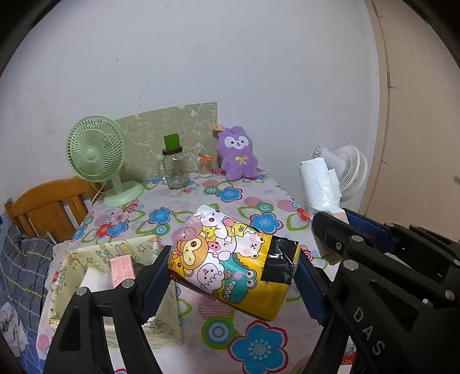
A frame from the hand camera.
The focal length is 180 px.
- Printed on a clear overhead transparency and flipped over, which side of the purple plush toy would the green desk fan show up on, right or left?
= right
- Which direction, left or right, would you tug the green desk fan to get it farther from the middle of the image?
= left
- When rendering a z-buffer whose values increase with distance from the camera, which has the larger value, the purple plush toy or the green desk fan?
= the purple plush toy
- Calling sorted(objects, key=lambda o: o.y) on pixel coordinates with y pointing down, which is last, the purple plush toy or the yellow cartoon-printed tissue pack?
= the yellow cartoon-printed tissue pack
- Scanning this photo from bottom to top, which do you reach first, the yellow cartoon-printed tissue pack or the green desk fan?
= the yellow cartoon-printed tissue pack
